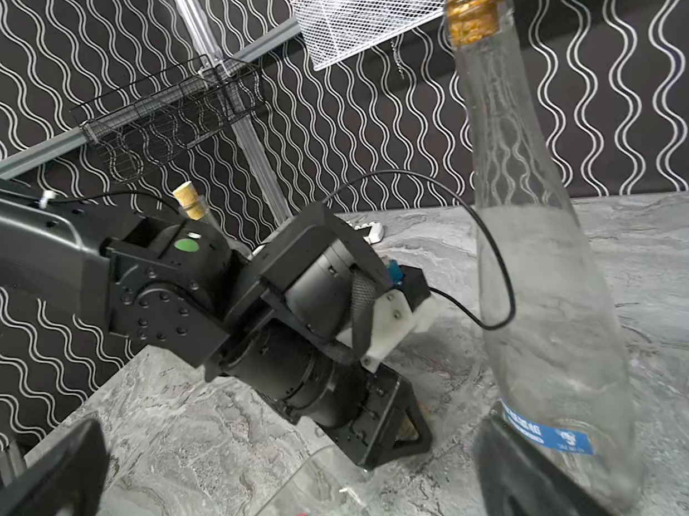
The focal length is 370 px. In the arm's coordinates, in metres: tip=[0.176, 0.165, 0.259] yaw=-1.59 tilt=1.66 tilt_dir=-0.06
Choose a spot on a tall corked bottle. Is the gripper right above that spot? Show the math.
Tall corked bottle: at (546, 278)
Spot straight below the gripper: below the picture
Gap right in the picture ≈ 0.115 m
Gap up in the picture ≈ 0.106 m
Picture right, in the arm's axes = (cos(yaw), sin(yaw)) = (cos(-1.59), sin(-1.59)) = (-0.019, -1.000)
Picture up, in the arm's axes = (-sin(yaw), cos(yaw)) = (1.000, -0.019)
Move = gap right × picture right + gap up × picture up = 0.115 × (-0.019, -1.000) + 0.106 × (1.000, -0.019) = (0.104, -0.117) m
Goal = tip + move = (0.176, 0.165) + (0.104, -0.117) = (0.280, 0.048) m
Distance to move = √(0.104² + (-0.117)²) = 0.157 m
Lined up (within 0.02 m)? 0.157 ≥ 0.02, so no
